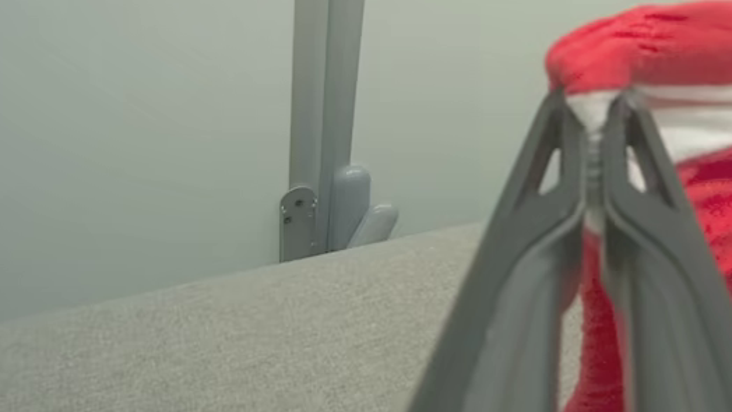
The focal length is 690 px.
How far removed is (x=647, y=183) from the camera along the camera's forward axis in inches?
3.36

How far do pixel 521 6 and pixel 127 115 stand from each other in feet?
1.343

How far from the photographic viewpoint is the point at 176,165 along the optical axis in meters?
0.720

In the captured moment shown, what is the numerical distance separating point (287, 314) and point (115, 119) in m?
0.333

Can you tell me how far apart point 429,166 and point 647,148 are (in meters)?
0.754

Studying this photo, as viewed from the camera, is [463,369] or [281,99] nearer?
[463,369]

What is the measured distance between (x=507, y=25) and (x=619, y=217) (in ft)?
2.395

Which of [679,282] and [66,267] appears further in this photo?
[66,267]

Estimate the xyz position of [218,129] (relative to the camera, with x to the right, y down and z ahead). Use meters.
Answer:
(-0.135, -0.076, 0.714)

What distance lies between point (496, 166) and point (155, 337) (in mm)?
530

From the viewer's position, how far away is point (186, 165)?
723 millimetres

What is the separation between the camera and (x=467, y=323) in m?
0.070

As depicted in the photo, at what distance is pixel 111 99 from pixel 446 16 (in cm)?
32.3

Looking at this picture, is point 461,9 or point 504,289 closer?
point 504,289

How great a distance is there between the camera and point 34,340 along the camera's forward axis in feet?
1.388

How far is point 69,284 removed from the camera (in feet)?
2.457

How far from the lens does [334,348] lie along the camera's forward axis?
399mm

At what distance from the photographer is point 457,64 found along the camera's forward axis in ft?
2.538

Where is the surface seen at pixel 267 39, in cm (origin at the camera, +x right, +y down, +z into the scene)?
(-9.2, -15.7, 67.9)

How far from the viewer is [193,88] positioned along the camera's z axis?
0.683 meters

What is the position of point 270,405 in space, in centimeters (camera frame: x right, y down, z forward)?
(-4.0, 9.1, 36.6)
